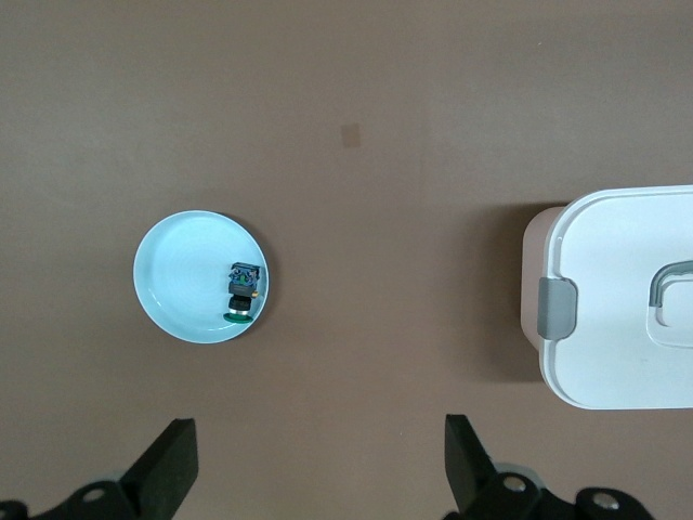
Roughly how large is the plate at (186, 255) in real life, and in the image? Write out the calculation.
True size ~ 18.3 cm
Edge pixels: (133, 276), (267, 276)
Size in pixels = 267 - 133 = 134 px
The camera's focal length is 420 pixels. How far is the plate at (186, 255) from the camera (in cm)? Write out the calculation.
Depth = focal length * true size / size in pixels = 420 * 18.3 / 134 = 57.4 cm
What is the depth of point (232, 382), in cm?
60.8
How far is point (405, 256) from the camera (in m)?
0.572
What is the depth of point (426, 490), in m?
0.633
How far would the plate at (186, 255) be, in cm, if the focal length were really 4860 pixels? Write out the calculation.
Depth = focal length * true size / size in pixels = 4860 * 18.3 / 134 = 663.7 cm
